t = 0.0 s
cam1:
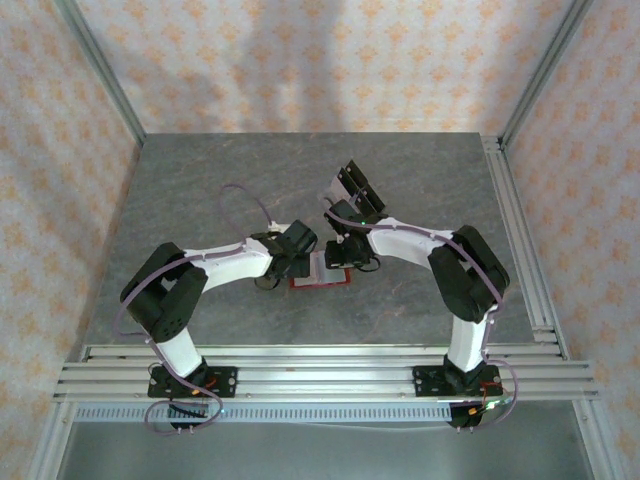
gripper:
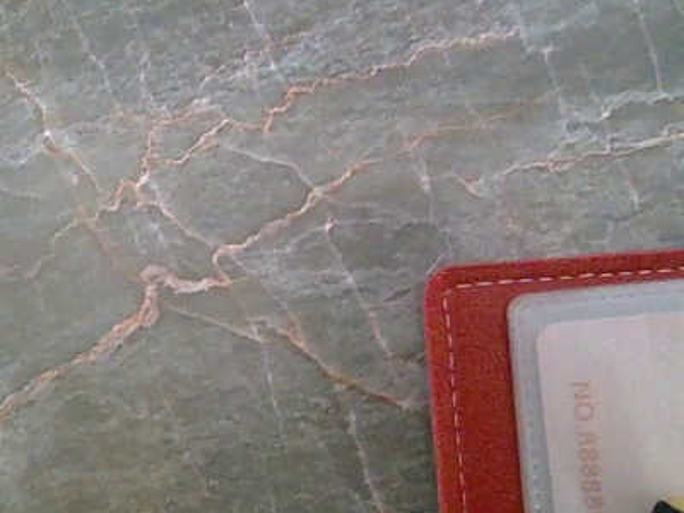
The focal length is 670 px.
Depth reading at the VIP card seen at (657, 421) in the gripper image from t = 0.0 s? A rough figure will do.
~96 millimetres

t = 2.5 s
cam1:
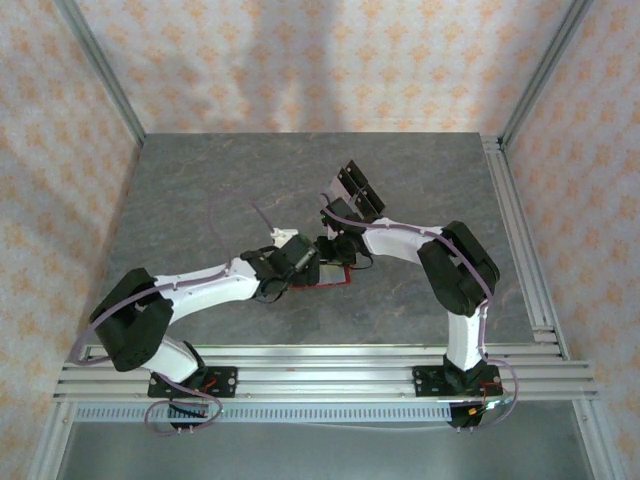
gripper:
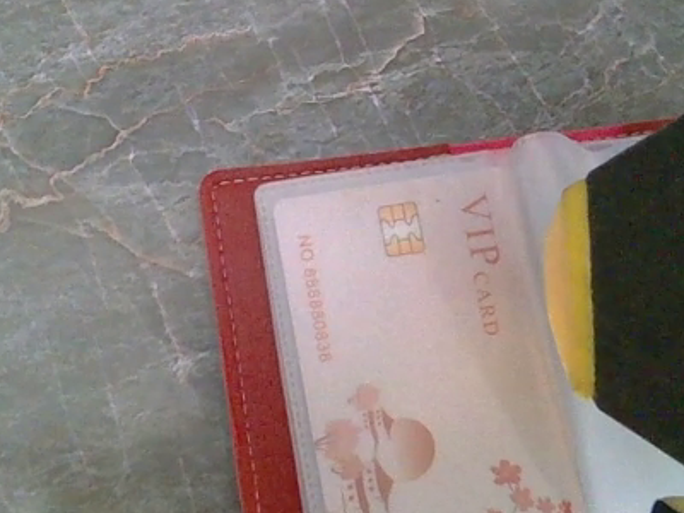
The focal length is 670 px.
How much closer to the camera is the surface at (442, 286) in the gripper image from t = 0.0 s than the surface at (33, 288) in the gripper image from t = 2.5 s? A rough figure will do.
41 millimetres

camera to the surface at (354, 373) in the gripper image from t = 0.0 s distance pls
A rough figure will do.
~106 millimetres

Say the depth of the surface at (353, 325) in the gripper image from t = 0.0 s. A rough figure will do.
~106 millimetres

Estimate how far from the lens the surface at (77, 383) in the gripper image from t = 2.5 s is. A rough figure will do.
~143 millimetres

